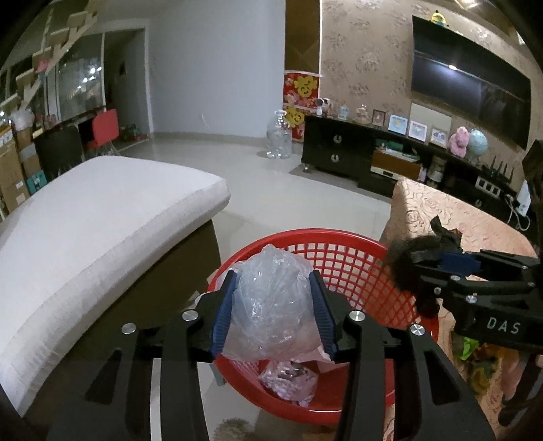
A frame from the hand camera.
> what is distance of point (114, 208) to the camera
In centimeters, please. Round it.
33 cm
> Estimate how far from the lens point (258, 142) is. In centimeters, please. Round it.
208 cm
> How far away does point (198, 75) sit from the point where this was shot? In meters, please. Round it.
1.96 m
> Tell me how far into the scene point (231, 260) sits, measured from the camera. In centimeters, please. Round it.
20 cm
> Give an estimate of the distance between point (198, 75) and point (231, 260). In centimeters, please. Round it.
269 cm
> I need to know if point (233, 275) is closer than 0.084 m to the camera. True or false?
False
